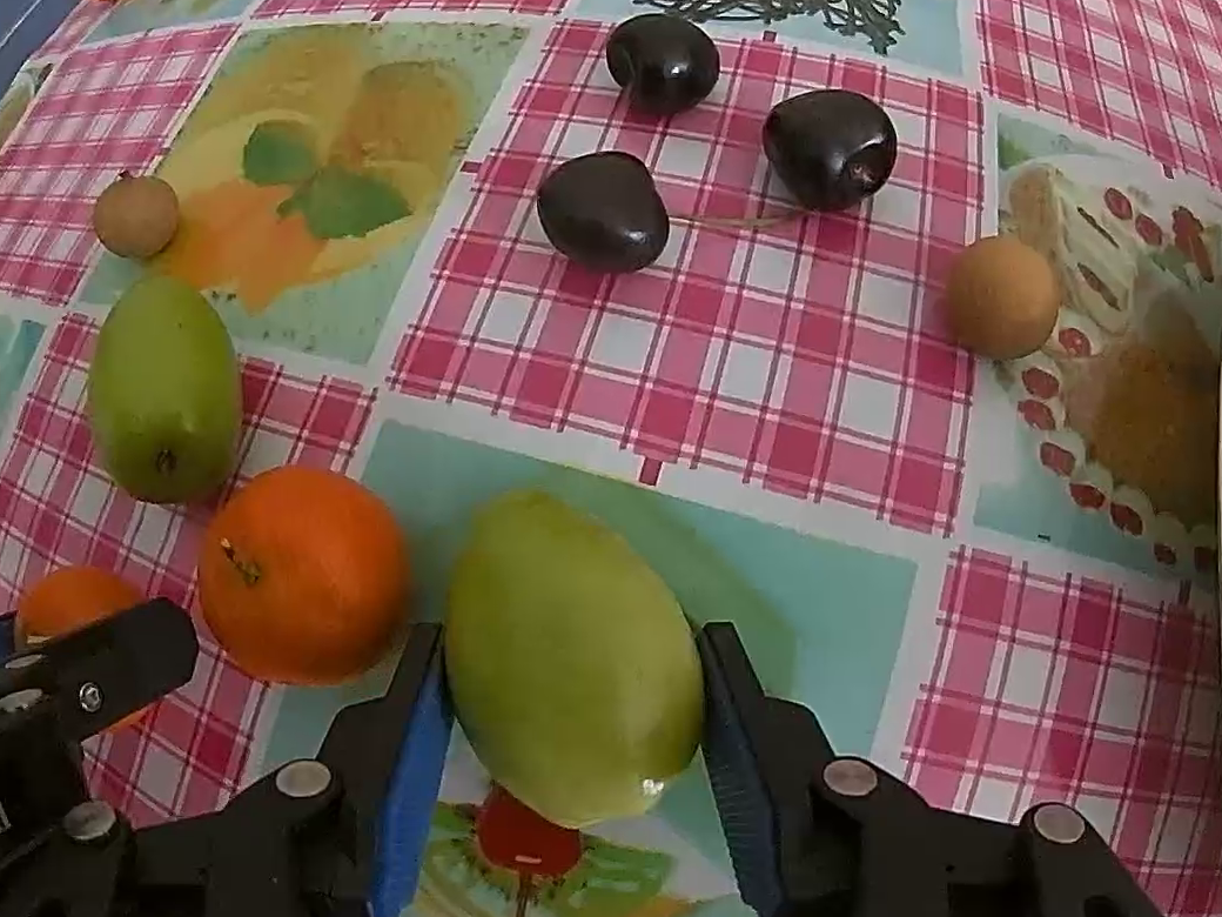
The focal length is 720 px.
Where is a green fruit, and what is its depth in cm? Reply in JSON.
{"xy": [572, 667], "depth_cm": 9.5}
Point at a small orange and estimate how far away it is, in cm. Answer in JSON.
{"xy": [306, 582], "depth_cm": 10.9}
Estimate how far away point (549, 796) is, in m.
0.098
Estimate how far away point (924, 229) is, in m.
0.145
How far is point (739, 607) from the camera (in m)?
0.127
